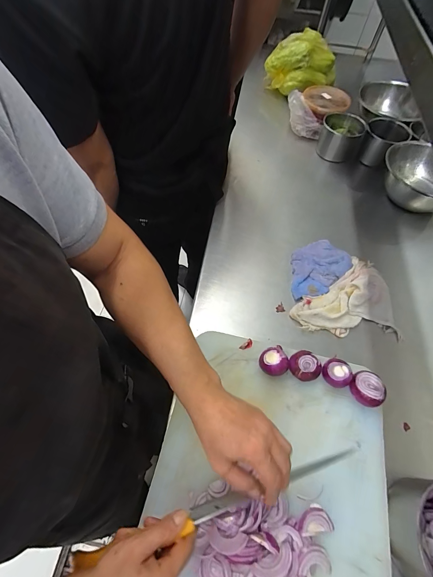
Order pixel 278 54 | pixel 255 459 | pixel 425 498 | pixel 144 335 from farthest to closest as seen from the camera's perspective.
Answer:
pixel 278 54, pixel 425 498, pixel 144 335, pixel 255 459

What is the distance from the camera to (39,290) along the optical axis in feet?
0.663

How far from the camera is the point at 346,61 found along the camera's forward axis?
4.453 ft

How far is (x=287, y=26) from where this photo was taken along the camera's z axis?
1586 mm

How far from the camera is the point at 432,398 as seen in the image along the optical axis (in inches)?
20.06

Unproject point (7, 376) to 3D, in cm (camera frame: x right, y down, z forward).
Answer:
(-14.2, 6.0, 19.0)

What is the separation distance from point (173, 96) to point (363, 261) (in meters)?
0.526

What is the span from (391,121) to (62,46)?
0.891m

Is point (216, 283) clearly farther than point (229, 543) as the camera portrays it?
Yes

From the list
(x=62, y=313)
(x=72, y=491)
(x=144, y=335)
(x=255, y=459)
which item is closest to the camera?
(x=62, y=313)

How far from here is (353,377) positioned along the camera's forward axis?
473 millimetres

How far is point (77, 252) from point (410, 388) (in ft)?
1.973

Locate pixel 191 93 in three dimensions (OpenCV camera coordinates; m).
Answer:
(-0.043, -0.344, 0.495)

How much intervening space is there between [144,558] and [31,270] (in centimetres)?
30.5

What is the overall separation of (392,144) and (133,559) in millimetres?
1027

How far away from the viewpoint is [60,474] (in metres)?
0.235

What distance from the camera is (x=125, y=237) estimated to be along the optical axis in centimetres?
34.8

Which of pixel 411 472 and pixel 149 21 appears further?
pixel 411 472

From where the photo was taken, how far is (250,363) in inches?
20.10

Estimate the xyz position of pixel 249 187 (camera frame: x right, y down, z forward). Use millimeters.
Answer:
(97, -298, 827)

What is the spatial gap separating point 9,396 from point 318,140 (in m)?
1.020

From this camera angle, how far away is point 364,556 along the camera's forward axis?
38.1 centimetres

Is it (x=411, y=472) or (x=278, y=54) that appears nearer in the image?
(x=411, y=472)
